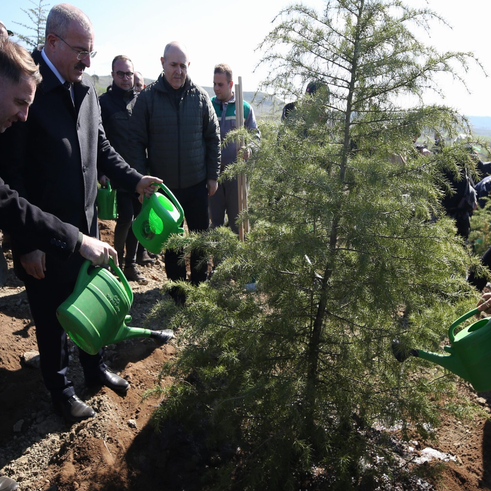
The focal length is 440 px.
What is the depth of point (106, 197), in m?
4.316
